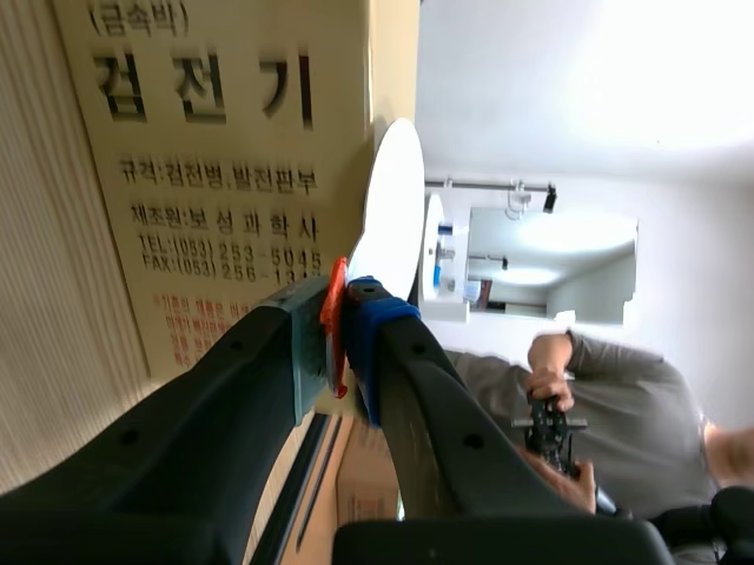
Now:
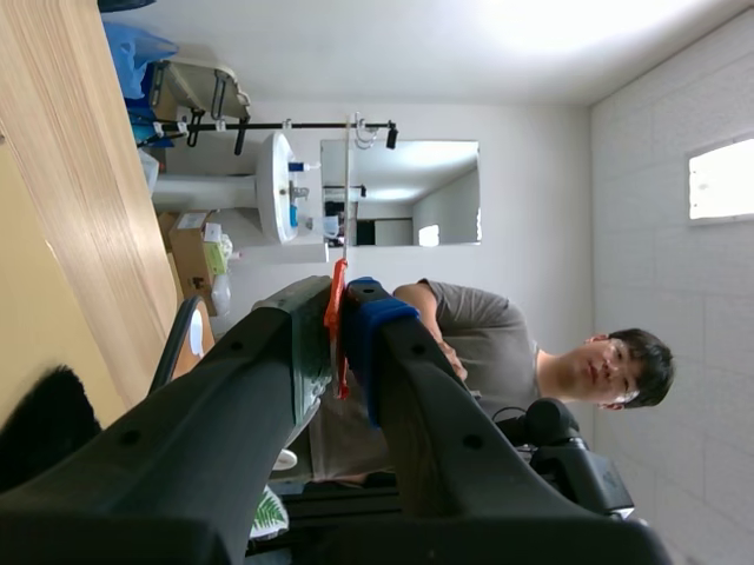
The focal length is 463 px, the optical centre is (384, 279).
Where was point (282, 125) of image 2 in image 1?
[443, 183]
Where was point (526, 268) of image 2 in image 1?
[686, 361]
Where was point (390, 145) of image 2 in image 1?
[548, 208]
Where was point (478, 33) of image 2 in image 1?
[651, 106]
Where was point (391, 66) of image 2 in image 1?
[552, 138]
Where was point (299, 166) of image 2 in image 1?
[448, 229]
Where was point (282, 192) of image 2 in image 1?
[430, 252]
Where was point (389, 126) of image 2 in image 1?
[548, 190]
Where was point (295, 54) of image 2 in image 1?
[461, 124]
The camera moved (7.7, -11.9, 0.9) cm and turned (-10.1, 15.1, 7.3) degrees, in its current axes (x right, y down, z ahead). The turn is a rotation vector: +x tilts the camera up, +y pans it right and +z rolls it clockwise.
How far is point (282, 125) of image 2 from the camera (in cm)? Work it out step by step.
Match in image 1: (443, 183)
Lens distortion: small
Without the rotation = (443, 183) rotated by (10.1, -15.1, -7.3) degrees = (301, 94)
Shift in y = 94 − 125 = -31 px
Pixels from centre = 94 − 279 = -185 px
Depth = (focal length × move down − pixels from centre × move ahead) / shift = (463 × (-11.9) − (-185) × 0.9) / (-31) = (-5509.7 − (-166.5)) / (-31) = -5343.2 / (-31) = 172.4 cm
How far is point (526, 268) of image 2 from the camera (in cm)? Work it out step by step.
Match in image 1: (686, 361)
Lens distortion: small
Without the rotation = (686, 361) rotated by (10.1, -15.1, -7.3) degrees = (535, 247)
Shift in y = 247 − 268 = -21 px
Pixels from centre = 247 − 279 = -32 px
Depth = (focal length × move down − pixels from centre × move ahead) / shift = (463 × (-11.9) − (-32) × 0.9) / (-21) = (-5509.7 − (-28.8)) / (-21) = -5480.9 / (-21) = 261.0 cm
